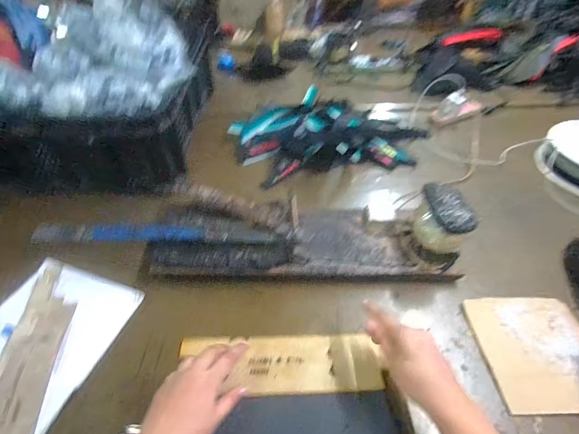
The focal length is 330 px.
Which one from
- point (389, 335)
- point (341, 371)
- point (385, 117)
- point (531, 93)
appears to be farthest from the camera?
point (531, 93)

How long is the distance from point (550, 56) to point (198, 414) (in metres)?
1.385

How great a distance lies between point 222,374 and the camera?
0.379m

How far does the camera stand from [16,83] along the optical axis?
58.4 centimetres

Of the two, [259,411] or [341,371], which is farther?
[341,371]

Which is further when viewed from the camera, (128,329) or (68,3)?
(68,3)

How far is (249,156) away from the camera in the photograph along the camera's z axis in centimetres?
80.4

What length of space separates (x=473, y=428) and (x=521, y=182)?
1.926ft

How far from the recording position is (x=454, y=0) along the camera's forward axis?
159.7 cm

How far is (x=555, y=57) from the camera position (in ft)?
3.519

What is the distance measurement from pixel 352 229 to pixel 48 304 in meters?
0.527

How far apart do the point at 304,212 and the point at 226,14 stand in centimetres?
146.3

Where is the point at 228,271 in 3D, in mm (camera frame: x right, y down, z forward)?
(-102, 90, 535)

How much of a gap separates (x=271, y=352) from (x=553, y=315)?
0.427 meters

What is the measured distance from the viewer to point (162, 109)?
605mm

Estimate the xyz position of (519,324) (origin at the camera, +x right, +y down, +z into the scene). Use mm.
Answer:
(339, 160, 500)

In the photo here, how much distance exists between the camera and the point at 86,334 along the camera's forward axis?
0.481 m

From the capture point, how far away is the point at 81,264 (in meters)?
0.568

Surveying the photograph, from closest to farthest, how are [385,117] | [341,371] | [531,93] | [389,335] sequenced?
[389,335] < [341,371] < [385,117] < [531,93]

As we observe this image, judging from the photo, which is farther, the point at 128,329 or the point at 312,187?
the point at 312,187

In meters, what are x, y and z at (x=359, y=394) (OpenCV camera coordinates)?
(0.090, 0.230, 0.427)

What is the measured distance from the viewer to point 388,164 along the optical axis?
0.785 metres

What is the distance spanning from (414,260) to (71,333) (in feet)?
1.797
